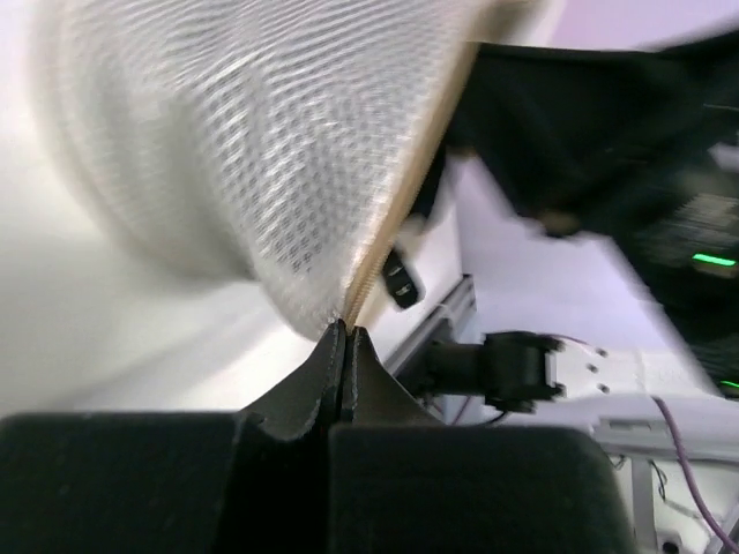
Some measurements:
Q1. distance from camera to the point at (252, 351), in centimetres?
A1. About 27.4 cm from the camera.

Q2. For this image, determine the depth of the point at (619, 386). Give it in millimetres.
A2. Its depth is about 443 mm.

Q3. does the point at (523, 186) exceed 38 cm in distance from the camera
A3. no

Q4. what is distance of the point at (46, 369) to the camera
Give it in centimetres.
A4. Roughly 16.8 cm.

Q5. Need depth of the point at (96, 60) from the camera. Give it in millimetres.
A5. Approximately 173 mm.

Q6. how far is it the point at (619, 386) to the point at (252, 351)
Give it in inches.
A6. The distance is about 14.4 in.

